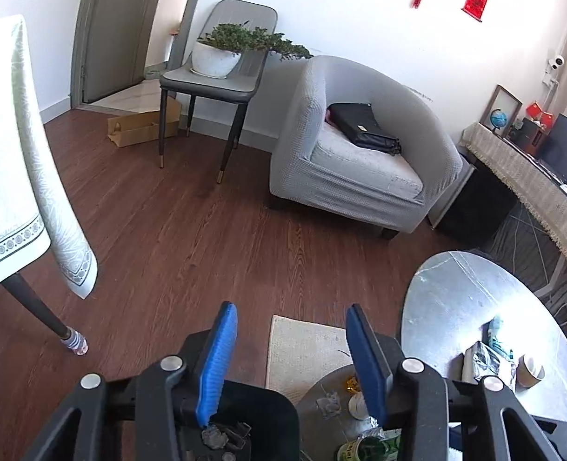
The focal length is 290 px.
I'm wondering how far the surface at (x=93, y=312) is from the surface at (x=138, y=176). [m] About 0.690 meters, straight-line.
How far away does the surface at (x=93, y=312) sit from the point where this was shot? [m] Roughly 0.638 meters from the viewpoint.
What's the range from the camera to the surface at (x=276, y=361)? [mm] The depth is 713 millimeters.
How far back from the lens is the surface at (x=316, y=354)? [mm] Somewhere near 761 millimeters.
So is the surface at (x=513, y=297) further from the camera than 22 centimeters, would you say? yep
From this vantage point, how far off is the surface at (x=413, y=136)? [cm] 114.8 centimeters, roughly.
